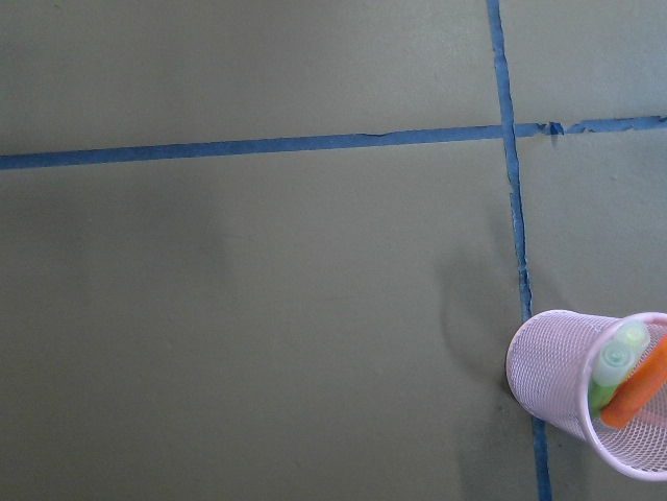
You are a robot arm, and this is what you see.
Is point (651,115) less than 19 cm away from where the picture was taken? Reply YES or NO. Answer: NO
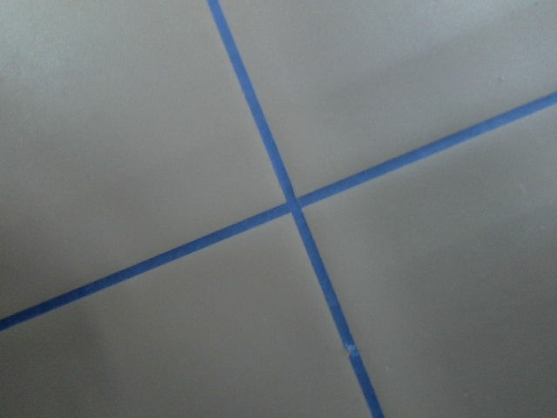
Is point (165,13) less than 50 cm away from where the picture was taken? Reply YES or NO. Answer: YES
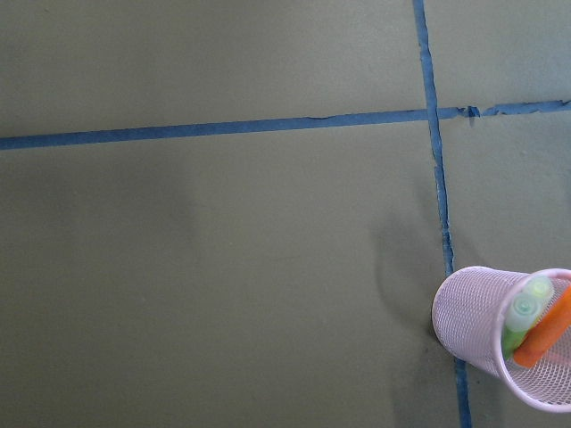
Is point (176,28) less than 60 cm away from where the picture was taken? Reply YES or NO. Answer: YES
